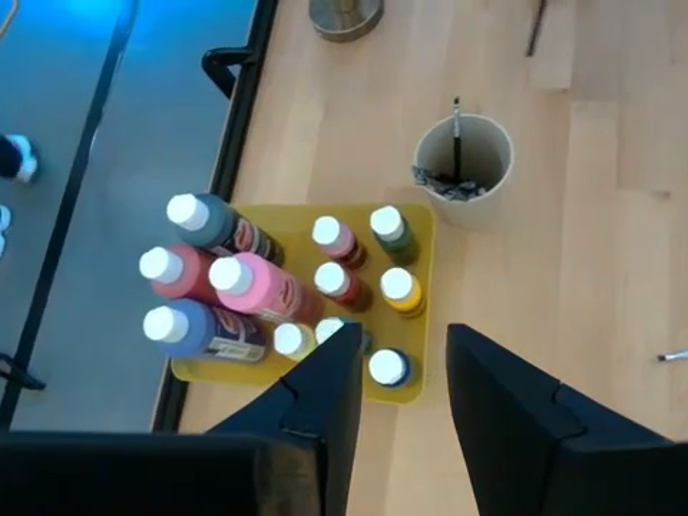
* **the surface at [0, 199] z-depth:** 6 ft
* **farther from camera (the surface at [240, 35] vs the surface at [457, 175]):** the surface at [240, 35]
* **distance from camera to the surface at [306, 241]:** 2 ft
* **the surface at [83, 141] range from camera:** 6 ft
